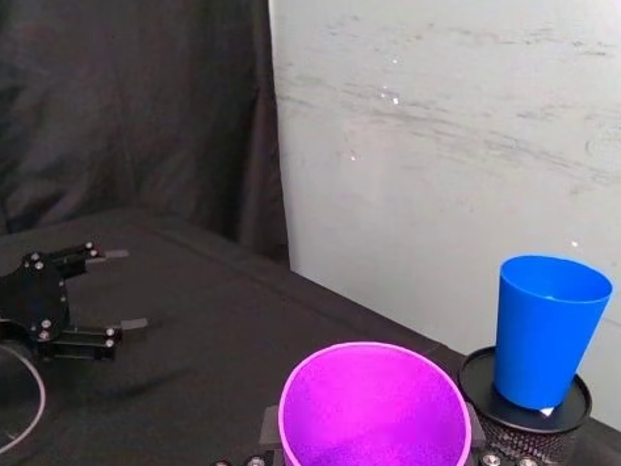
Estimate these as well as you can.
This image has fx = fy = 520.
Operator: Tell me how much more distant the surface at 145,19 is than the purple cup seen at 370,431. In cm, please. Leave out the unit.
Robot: 63.1
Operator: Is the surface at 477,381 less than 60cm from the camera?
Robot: yep
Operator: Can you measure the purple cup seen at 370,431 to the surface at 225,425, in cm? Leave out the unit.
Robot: 28.8
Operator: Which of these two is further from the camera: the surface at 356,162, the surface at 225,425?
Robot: surface at 356,162
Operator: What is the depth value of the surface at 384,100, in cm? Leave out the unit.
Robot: 84.6
